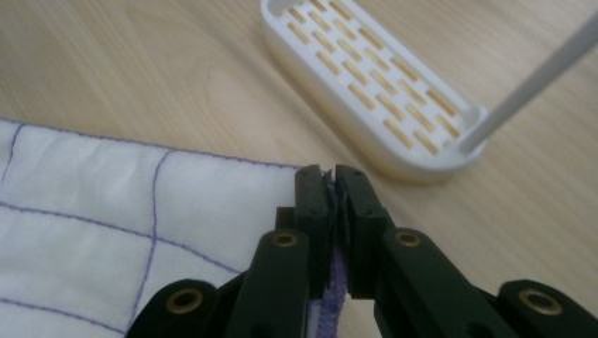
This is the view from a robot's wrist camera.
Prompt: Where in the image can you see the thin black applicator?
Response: I don't see a thin black applicator.

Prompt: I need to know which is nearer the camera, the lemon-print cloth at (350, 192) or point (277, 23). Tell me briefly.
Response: I can't tell, because I don't see any lemon-print cloth.

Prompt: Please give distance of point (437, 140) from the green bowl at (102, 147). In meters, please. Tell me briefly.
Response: I can't spot any green bowl.

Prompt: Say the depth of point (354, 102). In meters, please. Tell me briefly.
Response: I'd say 0.17 m.

